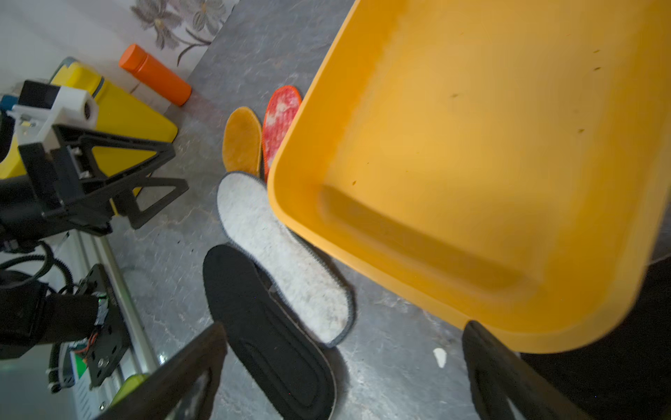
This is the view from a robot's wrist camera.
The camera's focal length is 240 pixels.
In the picture, does the black insole at pixel x=283, y=359 sit to the left or to the right of the jaws of the gripper? Answer: Left
If the robot moves its gripper to the left, does the gripper head away from the felt insole at pixel x=315, y=295? Answer: No
Looking across the image horizontally, which side of the red speckled insole at pixel x=285, y=101 are the gripper fingers on? Answer: Right
Moving forward 20 centimeters, would the gripper's fingertips stop short of the black insole at pixel x=283, y=359? Answer: No
If a person carried the red speckled insole at pixel x=285, y=101 to the felt insole at pixel x=315, y=295, would they be moving it farther from the camera or closer to the camera? Answer: Closer
is the black insole at pixel x=283, y=359 down or up from the red speckled insole at pixel x=285, y=101 in the frame Answer: Down
